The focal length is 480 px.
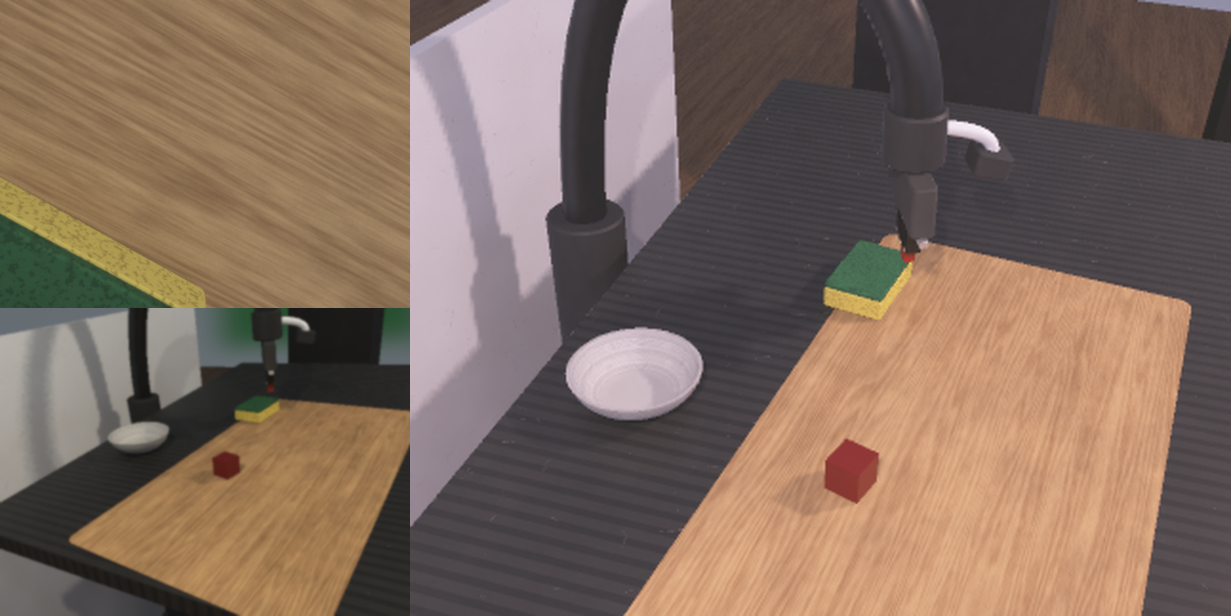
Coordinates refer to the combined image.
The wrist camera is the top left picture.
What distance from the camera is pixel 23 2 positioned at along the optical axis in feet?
0.502

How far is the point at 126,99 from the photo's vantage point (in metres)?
0.163

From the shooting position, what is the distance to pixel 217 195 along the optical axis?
17.4 centimetres

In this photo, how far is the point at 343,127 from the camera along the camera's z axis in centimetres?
17.1

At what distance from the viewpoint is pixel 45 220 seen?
157mm

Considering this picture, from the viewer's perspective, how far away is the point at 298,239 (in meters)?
0.181

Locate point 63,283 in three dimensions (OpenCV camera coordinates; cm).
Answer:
(-4.3, 3.9, 14.7)

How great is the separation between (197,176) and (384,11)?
84 millimetres

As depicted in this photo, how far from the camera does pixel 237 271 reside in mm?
182

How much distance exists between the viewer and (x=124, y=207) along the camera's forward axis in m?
0.173

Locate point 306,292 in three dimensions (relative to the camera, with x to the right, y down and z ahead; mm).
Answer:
(37, 51, 186)
